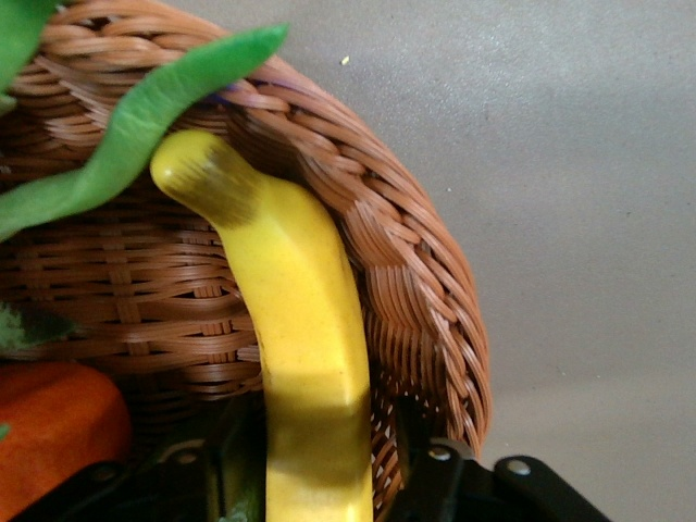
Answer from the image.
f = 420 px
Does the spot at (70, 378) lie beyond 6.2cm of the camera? yes
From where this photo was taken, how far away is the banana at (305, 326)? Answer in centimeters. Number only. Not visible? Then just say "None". 12.8
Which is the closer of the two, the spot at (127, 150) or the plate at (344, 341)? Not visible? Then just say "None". None
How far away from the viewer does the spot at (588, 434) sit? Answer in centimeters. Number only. 23.3
